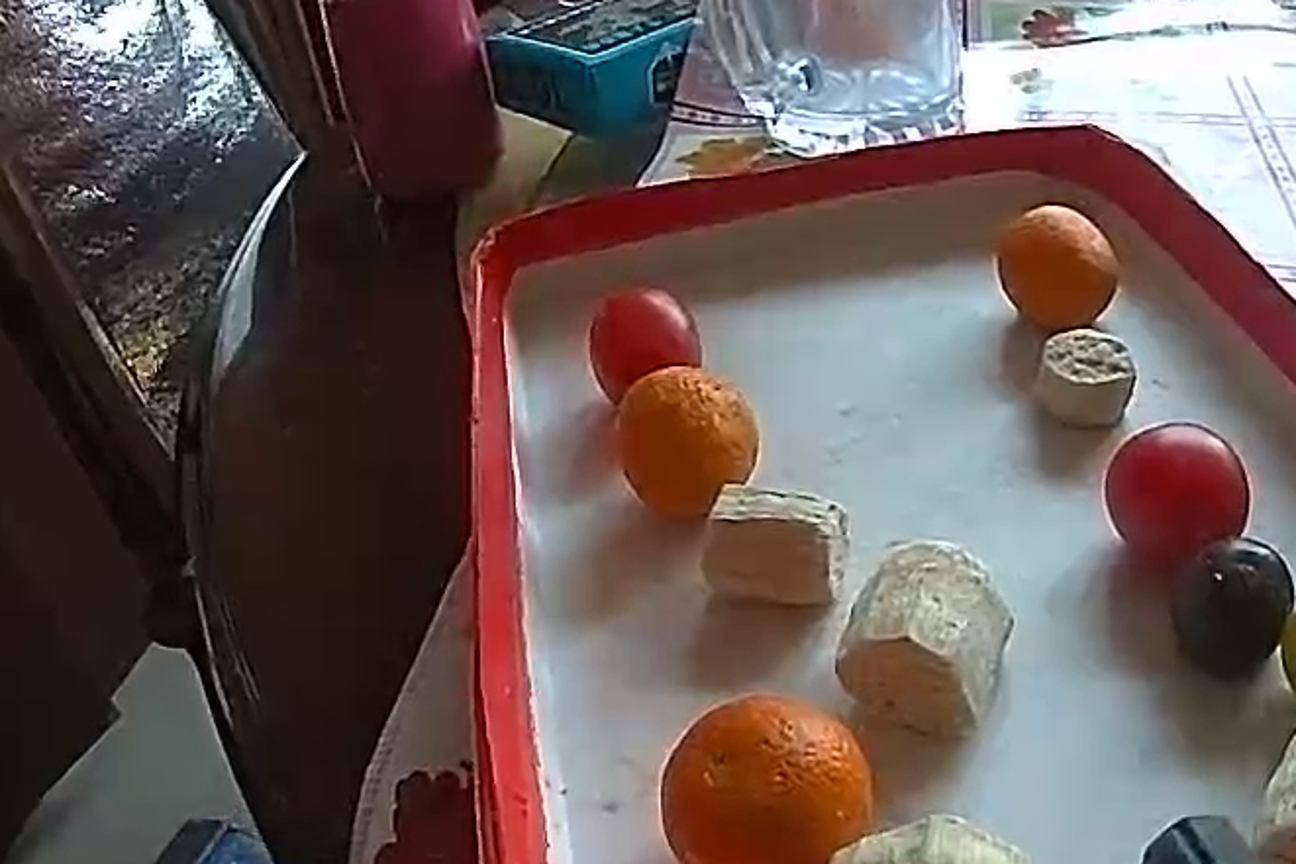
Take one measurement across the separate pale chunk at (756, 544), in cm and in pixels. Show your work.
Real span ≈ 3.0 cm
Edge pixels: (702, 538), (844, 555)
Span in the image = √((844 - 702)² + (555 - 538)²) = 143 px
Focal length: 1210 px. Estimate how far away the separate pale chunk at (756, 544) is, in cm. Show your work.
Depth = focal length · real span / span in the image = 1210 · 3.0 / 143 = 25.4 cm
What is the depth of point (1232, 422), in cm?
29.1
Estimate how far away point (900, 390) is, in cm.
31.8
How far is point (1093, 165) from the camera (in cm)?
36.8
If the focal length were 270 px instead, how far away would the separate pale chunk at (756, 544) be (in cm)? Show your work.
Depth = focal length · real span / span in the image = 270 · 3.0 / 143 = 5.7 cm
